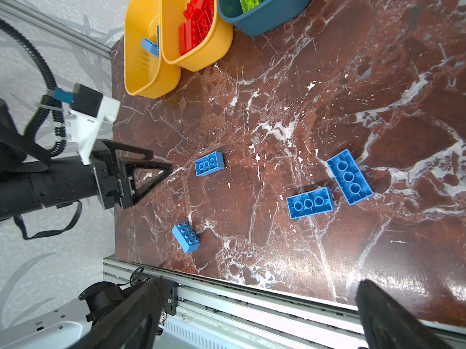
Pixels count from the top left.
[INFO] Euclidean distance to the blue lego at 314,202 from fingertips (centimeters): 21.4
[INFO] jaw alignment to the yellow tub at 213,49 (centimeters; use signs: + is right and up): [-7.9, +12.2]
[INFO] the yellow tub at 213,49 along-axis offset from the gripper tips (centimeters): 38.0
[INFO] the blue brick at 350,179 left/right of gripper: right
[INFO] forward gap from fingertips along the gripper's pointing direction to the blue brick at 350,179 (centimeters): 17.1
